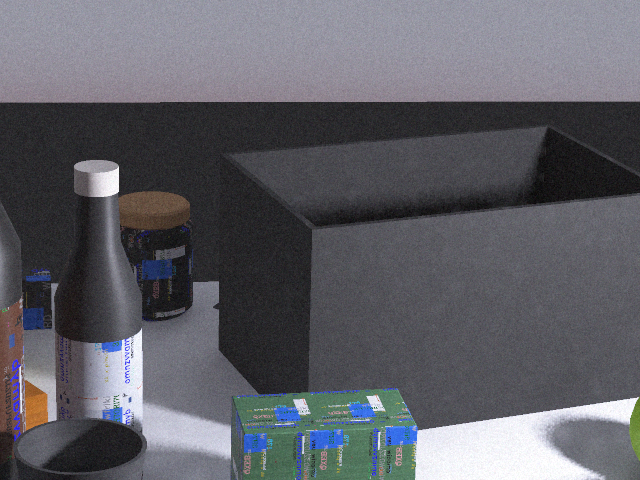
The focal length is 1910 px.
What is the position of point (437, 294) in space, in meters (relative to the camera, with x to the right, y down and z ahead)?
(0.087, 0.040, 1.420)

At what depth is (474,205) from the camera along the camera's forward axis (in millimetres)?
1637

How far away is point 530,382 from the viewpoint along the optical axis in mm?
1477

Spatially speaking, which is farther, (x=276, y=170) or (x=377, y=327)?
(x=276, y=170)

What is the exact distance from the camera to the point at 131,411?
1.327 metres

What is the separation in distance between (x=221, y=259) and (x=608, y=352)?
321mm

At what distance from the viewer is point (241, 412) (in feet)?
4.187

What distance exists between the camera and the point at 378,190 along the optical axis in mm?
1597

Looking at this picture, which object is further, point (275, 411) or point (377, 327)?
point (377, 327)

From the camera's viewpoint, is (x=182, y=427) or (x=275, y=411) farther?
(x=182, y=427)

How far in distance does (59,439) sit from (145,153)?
165.58 inches

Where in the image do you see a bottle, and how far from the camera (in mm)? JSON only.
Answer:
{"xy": [98, 309], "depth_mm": 1290}

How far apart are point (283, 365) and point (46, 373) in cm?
21.2

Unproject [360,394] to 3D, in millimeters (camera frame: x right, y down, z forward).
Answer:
(28, 106, 1309)

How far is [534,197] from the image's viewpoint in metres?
1.657

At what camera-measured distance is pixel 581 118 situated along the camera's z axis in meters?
5.922

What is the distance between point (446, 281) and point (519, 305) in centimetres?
6.8

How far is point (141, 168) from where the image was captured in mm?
5306
